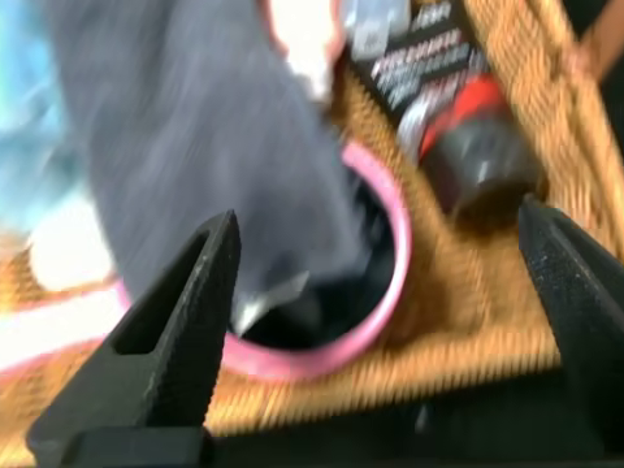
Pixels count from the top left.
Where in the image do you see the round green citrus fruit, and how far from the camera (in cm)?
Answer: I can't answer that: there isn't a round green citrus fruit in the photo.
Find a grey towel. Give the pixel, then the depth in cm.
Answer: 196,130, 15.5 cm
